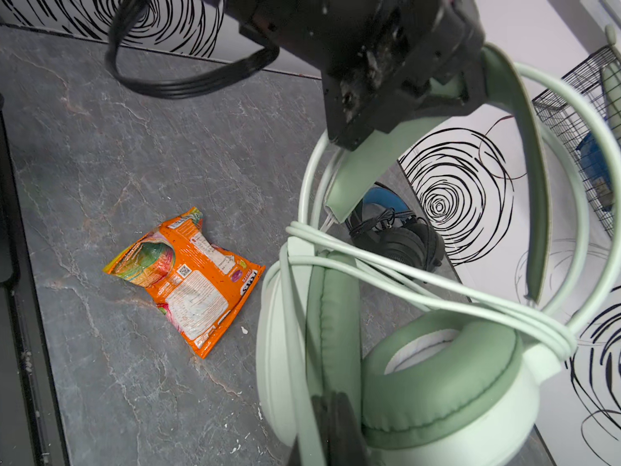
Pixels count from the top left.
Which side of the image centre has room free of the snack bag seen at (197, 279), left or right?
Right.
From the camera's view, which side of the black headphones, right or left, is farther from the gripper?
Right.
